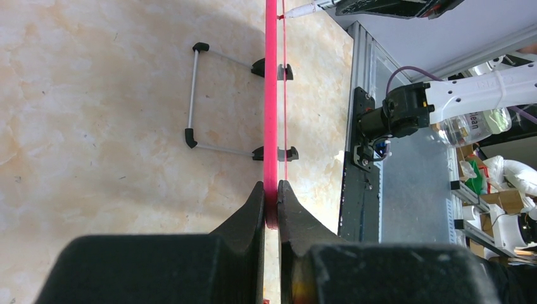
Right now, the marker is 186 millimeters from the gripper tips.
